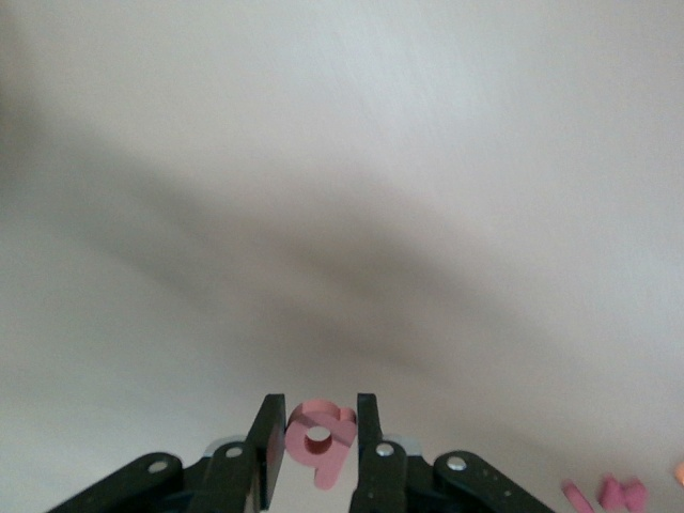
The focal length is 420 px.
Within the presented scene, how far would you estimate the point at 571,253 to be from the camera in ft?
0.759

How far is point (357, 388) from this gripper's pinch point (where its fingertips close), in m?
0.102

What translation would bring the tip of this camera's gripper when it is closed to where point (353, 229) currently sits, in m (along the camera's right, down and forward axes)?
(0.015, -0.080, 0.070)

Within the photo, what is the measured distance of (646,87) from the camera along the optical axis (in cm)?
20.6

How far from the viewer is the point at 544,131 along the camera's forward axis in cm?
21.4

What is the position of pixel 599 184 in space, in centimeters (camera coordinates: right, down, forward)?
(13.6, -4.1, 22.0)

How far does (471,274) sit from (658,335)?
0.118 m

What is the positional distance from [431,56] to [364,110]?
0.138ft

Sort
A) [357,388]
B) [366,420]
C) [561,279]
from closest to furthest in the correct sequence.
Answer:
1. [366,420]
2. [561,279]
3. [357,388]

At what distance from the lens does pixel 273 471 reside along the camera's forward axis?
138 millimetres

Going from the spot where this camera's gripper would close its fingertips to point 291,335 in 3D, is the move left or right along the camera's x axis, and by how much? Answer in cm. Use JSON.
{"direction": "left", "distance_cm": 2.3}

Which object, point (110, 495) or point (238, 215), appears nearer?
point (110, 495)

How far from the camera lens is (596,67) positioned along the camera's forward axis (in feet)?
0.672

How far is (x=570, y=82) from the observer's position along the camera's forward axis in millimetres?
207

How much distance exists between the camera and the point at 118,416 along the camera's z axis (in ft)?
0.916

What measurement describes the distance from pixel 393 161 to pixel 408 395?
14.5 centimetres

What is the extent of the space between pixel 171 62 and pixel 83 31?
47 millimetres

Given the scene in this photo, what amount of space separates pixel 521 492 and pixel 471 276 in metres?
0.151

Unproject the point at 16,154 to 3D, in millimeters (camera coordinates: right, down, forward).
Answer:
(-187, -61, 233)

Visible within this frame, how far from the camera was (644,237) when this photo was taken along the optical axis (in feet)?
0.744

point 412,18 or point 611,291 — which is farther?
point 611,291

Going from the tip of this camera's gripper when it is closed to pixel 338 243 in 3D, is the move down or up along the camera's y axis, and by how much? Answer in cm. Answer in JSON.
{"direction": "up", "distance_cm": 7.2}

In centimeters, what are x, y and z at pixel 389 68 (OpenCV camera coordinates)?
(2.3, -9.8, 21.0)

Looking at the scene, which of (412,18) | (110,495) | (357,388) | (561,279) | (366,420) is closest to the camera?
(110,495)

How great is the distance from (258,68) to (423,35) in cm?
8.6

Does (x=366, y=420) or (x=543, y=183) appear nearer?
(x=366, y=420)

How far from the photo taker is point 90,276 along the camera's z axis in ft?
0.825
